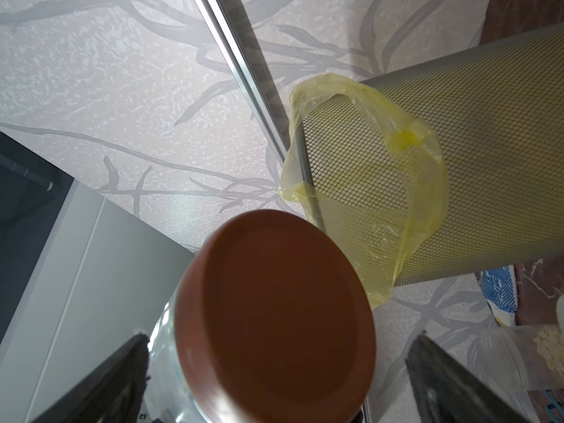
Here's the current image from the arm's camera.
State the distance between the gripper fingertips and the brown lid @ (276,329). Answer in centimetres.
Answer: roughly 1.0 cm
